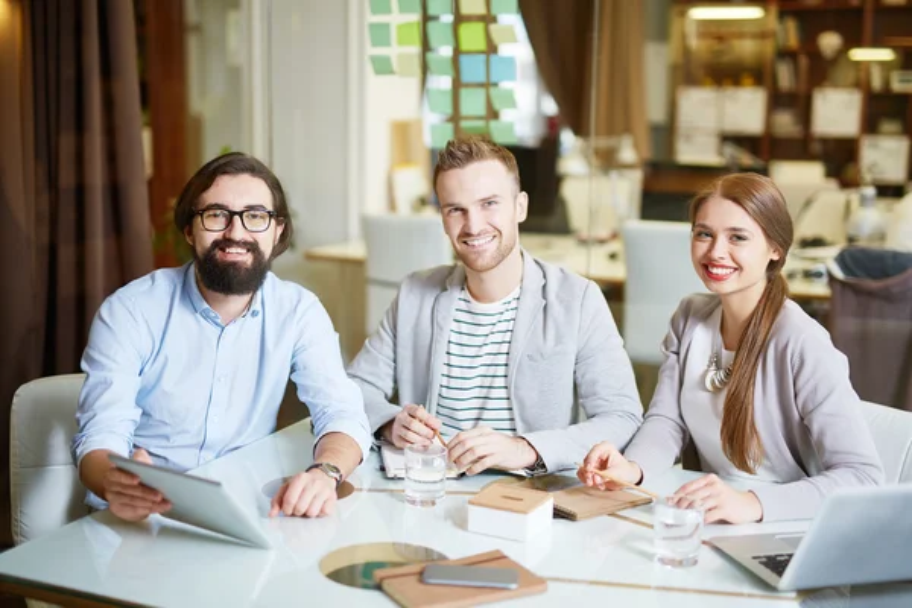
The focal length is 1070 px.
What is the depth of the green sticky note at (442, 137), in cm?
432.4
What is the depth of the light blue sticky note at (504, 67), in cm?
408.6
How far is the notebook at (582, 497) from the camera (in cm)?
183.1
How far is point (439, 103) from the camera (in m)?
4.230
